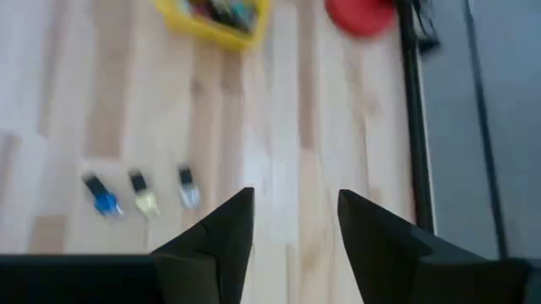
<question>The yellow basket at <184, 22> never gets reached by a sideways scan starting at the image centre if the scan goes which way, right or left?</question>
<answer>Right.</answer>
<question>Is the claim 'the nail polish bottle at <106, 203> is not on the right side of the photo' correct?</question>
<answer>Yes.</answer>
